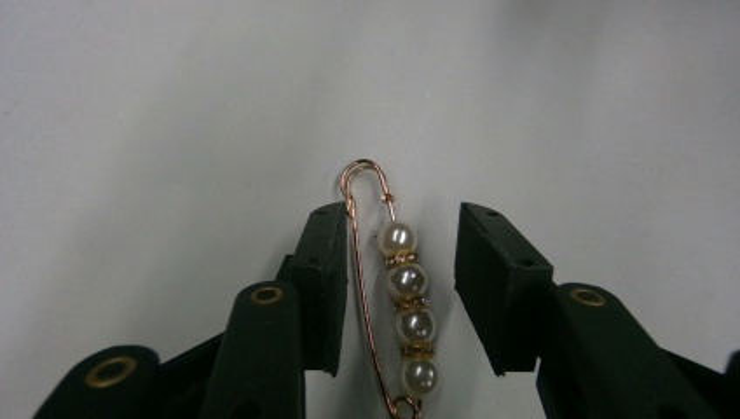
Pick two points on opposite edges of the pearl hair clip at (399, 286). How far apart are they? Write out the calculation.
Physical size ≈ 2.1 cm
Edge pixels: (357, 295), (426, 281)
Size in the image = √((426 - 357)² + (295 - 281)²) = 70 px
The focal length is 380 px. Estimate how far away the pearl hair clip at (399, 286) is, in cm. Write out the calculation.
Distance from the camera = focal length × physical size / size in the image = 380 × 2.1 / 70 = 11.4 cm
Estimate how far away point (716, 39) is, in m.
0.160
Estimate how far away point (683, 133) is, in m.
0.144
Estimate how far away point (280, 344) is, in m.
0.056
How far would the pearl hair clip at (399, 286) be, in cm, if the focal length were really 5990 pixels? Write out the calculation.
Distance from the camera = focal length × physical size / size in the image = 5990 × 2.1 / 70 = 179.7 cm
